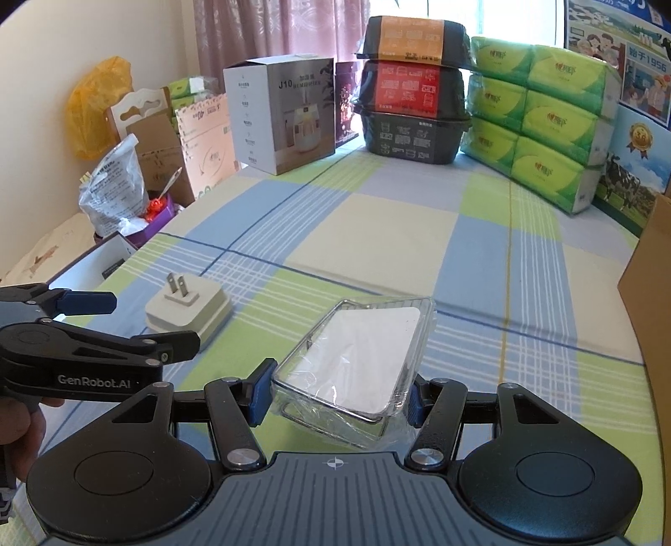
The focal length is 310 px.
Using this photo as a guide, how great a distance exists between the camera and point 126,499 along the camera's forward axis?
3.7 cm

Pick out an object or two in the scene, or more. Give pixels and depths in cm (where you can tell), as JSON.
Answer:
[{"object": "adapter", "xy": [189, 309], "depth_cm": 22.3}, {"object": "clear plastic box", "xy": [357, 361]}]

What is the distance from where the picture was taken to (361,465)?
5.5cm

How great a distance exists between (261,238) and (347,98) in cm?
34.9

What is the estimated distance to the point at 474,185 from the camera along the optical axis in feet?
1.414

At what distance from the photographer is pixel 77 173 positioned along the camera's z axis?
1049 mm

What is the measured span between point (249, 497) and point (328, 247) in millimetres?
288

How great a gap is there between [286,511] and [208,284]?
22.6cm

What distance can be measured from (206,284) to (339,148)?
0.422m

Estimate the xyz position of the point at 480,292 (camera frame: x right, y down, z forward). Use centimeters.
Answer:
(13.4, 0.2, 26.6)

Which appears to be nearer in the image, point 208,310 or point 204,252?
point 208,310

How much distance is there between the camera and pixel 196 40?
1266mm

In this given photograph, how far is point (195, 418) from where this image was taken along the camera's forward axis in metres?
0.084

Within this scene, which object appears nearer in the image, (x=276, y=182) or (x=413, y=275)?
(x=413, y=275)

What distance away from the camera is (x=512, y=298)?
25.8 cm

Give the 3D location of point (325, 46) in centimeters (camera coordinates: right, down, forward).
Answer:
(-3.7, -111.8, 113.0)

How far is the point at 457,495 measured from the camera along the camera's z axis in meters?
0.046

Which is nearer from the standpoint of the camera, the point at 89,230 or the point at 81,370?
the point at 81,370
